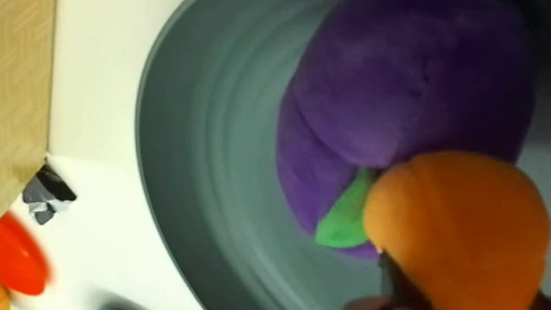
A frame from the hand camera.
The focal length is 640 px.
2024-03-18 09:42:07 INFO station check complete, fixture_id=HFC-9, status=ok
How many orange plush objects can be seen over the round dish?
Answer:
There is one orange plush object over the dish.
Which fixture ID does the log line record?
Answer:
The log line records the fixture ID HFC-9.
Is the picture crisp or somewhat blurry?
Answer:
The picture is somewhat blurry, with soft edges on many of the objects.
Pixel <427, 205> vs pixel <137, 53>: is the first one farther from the camera? Return a boolean.
Answer:
false
What distance is pixel <232, 222> from the camera at? I need it in centimeters.
Answer:
29.2 cm
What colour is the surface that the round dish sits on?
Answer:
White or off-white
The gray plate at pixel <236, 229> is how far from the camera? I need it in centimeters.
Answer:
29.3 cm
